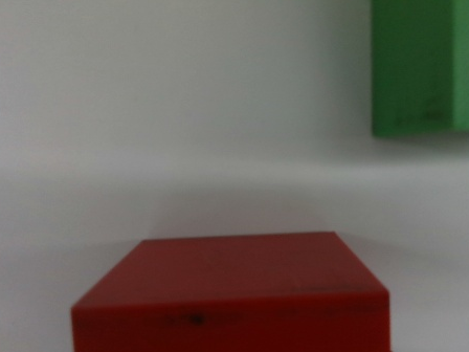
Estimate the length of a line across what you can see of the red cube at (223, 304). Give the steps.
Real size ≈ 5.5 cm
Opposite edges: (74, 304), (388, 304)
Size in pixels = 388 - 74 = 314 px
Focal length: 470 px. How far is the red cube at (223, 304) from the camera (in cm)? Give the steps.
Distance from the camera = focal length · real size / size in pixels = 470 · 5.5 / 314 = 8.2 cm
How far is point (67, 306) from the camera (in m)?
0.138
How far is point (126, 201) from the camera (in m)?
0.134
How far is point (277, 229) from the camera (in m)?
0.135
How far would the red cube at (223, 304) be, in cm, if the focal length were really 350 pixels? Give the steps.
Distance from the camera = focal length · real size / size in pixels = 350 · 5.5 / 314 = 6.1 cm
